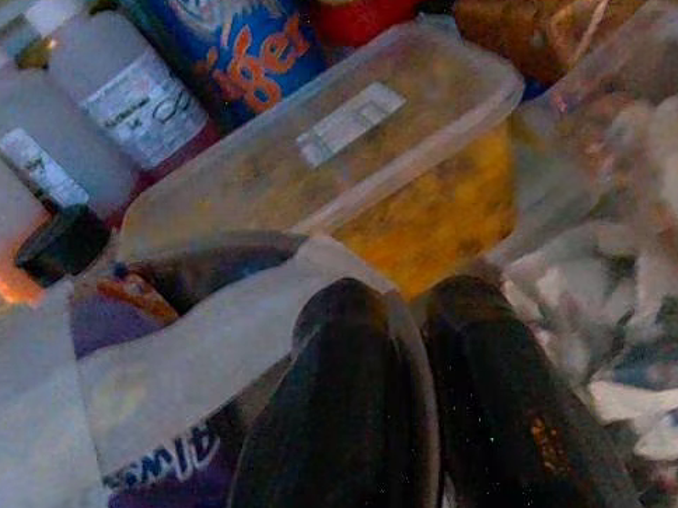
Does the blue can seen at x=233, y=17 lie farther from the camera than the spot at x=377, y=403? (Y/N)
Y
